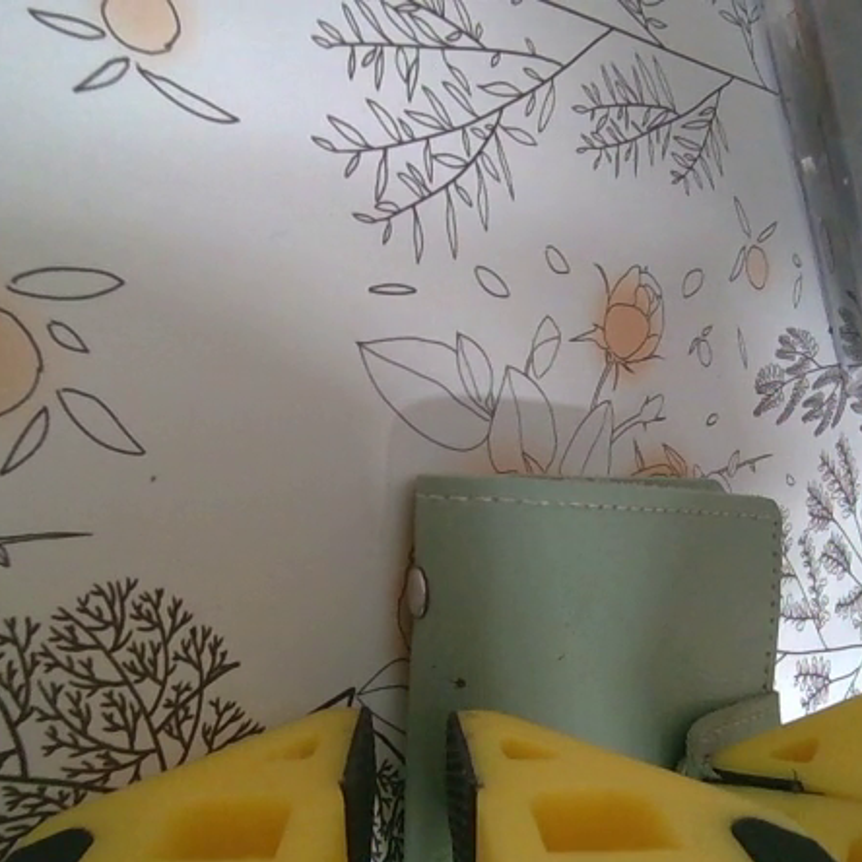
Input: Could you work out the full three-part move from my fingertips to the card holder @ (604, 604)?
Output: 2.8cm to the right / 0.8cm up / 1.8cm forward.
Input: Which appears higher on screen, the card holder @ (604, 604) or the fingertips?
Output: The card holder @ (604, 604).
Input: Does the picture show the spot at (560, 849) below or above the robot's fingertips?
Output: Below.
